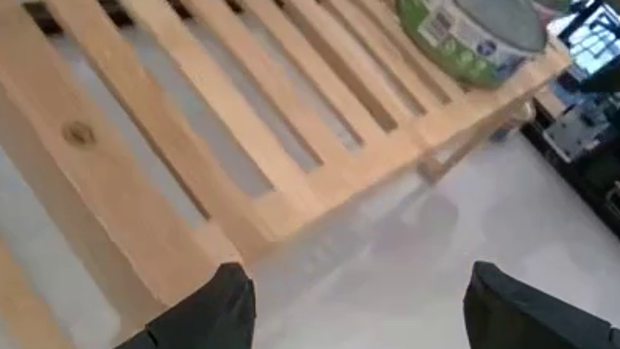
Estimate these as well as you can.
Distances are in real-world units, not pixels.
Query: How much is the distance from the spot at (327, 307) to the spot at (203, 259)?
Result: Approx. 229 mm.
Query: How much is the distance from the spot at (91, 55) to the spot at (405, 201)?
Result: Approx. 345 mm.
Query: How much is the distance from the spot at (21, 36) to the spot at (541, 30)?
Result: Approx. 260 mm.
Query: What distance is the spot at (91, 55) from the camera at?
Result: Approx. 163 mm.
